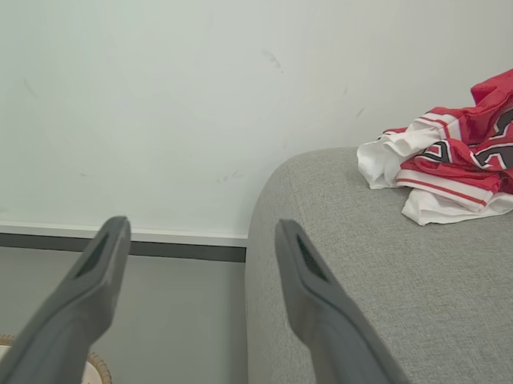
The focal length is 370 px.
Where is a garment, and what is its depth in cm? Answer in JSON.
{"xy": [471, 152], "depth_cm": 32.8}
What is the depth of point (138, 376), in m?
0.587
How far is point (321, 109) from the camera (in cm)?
63.6
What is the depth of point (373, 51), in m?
0.581
